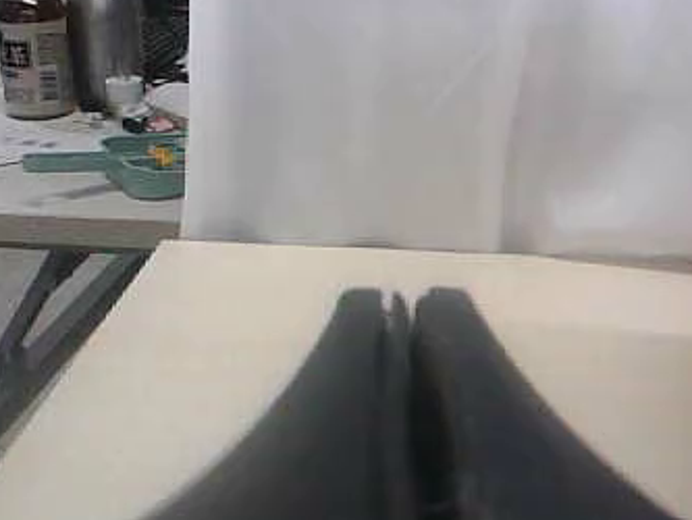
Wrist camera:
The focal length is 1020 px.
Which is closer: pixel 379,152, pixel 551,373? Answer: pixel 551,373
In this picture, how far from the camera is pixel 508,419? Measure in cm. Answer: 8.8
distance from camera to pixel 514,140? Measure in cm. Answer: 68.8
